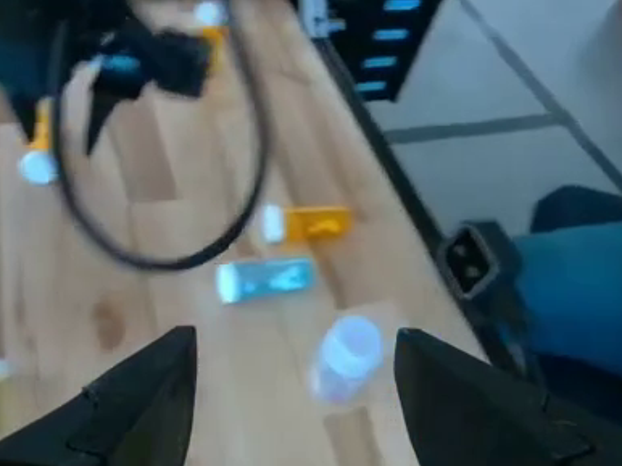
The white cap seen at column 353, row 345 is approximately 1.3 inches in width.
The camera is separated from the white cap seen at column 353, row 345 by 11.3 inches.
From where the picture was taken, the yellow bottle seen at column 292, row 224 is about 15.6 inches away.
